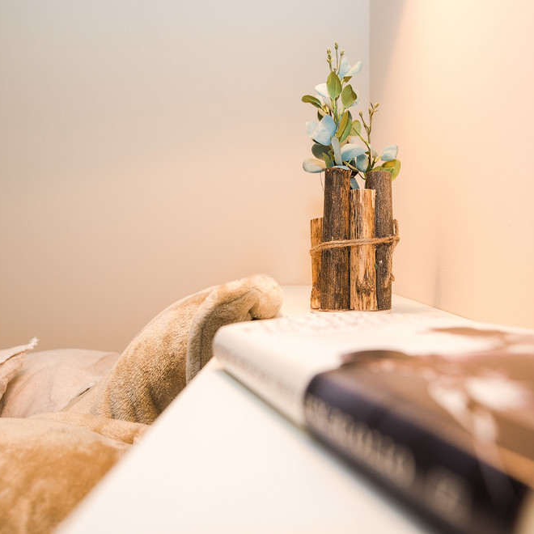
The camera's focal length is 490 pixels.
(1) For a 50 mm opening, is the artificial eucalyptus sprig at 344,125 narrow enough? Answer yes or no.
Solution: No.
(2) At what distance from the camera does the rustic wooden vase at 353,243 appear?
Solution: 433 mm.
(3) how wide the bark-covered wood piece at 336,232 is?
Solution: 22 mm.
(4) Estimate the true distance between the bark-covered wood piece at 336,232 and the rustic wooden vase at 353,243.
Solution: 19 mm.
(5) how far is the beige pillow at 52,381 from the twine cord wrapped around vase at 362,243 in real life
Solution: 400 mm.
